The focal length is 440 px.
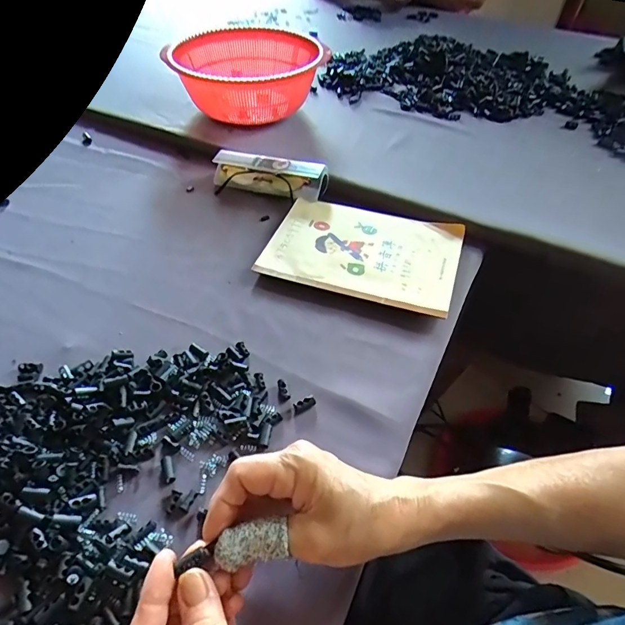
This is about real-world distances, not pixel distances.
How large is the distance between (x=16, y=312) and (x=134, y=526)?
27.1 cm

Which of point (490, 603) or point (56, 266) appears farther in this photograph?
point (56, 266)

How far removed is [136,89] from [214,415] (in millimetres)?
725

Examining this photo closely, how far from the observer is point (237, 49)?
0.759m

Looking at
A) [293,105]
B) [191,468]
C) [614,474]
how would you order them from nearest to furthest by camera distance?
[614,474], [191,468], [293,105]

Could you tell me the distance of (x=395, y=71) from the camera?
0.840 meters

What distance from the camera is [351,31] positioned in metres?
1.089

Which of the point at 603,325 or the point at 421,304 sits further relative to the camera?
the point at 603,325

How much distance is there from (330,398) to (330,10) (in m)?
1.185

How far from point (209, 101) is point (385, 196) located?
1.085ft

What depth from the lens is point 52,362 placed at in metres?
0.396

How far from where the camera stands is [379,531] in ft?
0.799

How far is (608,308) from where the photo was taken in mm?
530

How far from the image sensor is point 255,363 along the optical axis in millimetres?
399

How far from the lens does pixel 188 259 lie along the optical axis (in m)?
0.504

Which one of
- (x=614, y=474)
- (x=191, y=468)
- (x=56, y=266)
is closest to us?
(x=614, y=474)

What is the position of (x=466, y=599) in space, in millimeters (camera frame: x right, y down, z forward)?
(128, 238, 361)

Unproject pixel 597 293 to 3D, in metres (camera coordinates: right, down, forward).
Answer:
(0.337, -0.023, 0.514)

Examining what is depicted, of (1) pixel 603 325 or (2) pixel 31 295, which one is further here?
(1) pixel 603 325

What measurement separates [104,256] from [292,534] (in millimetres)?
388

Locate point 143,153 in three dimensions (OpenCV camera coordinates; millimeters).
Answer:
(-254, -240, 656)

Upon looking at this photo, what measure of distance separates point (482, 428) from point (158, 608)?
628 mm

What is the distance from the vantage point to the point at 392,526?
0.246 m
